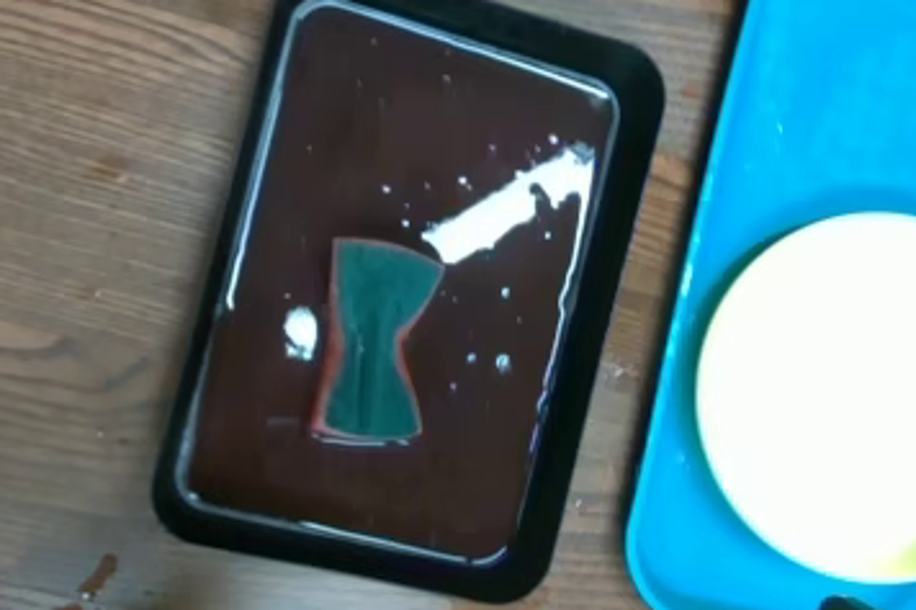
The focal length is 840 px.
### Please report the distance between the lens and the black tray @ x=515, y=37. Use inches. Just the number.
16.1

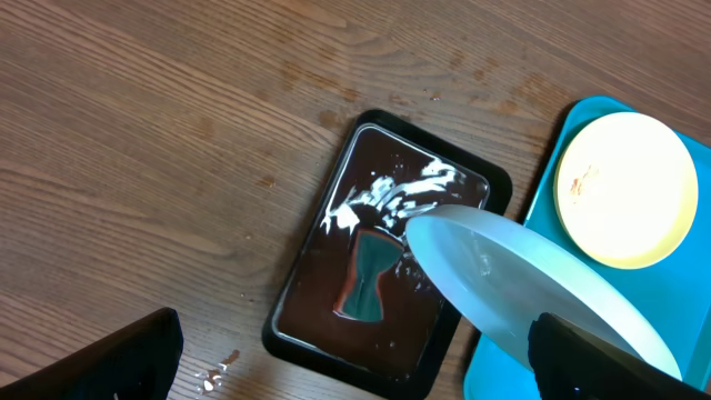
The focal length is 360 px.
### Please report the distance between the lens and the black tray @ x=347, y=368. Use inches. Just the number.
15.7

